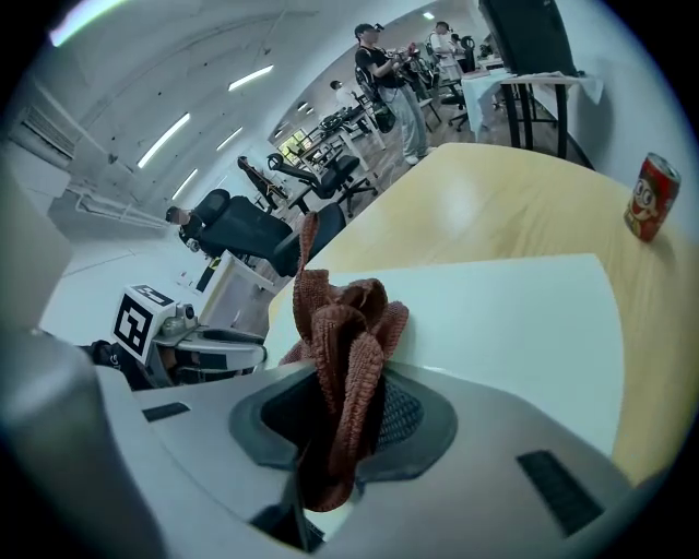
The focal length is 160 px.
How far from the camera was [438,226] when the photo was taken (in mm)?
209

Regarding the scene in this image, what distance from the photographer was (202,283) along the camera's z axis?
1.37m

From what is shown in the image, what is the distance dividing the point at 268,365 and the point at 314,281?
0.15 meters

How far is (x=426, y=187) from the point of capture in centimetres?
26.7

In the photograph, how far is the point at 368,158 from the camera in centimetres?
261.1

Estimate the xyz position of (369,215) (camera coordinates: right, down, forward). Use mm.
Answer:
(46, -122, 324)

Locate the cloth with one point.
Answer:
[343,326]

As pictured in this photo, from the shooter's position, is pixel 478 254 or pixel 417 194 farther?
pixel 417 194

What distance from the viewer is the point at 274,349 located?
0.18m

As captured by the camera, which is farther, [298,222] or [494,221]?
[298,222]

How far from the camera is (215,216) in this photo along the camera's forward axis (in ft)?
2.84

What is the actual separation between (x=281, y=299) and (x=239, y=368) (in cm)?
21.5

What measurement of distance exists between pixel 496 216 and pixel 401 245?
13.5 cm

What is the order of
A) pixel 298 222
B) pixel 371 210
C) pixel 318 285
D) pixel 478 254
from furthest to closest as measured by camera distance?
pixel 298 222 > pixel 371 210 > pixel 478 254 > pixel 318 285

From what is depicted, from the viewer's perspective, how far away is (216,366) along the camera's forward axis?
0.13 m

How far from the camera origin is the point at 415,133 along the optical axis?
59.60 inches

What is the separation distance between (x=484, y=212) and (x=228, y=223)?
1246 millimetres

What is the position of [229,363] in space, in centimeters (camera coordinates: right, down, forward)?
(-12.3, 9.2, 14.0)
